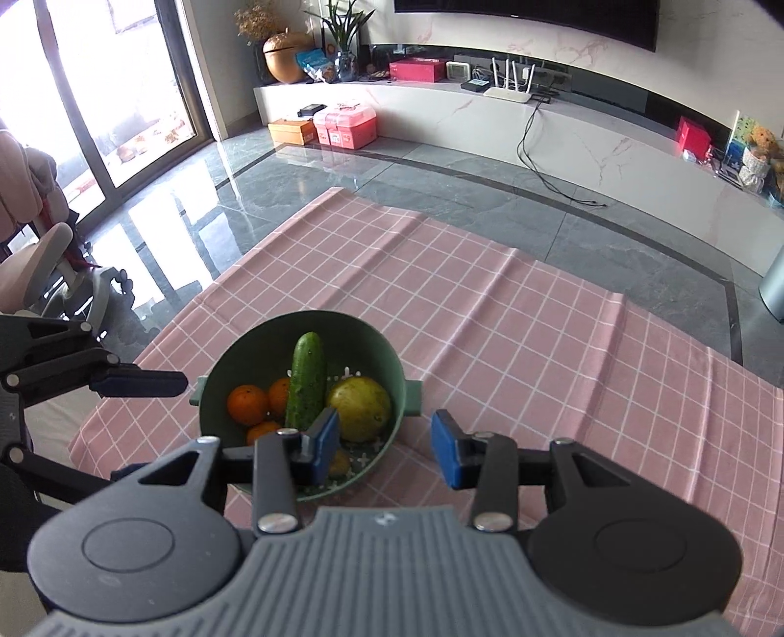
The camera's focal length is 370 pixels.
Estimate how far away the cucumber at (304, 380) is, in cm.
35.9
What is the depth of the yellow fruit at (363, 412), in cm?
34.7
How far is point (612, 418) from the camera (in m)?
0.35
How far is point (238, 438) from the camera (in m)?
0.34
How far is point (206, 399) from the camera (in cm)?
32.5
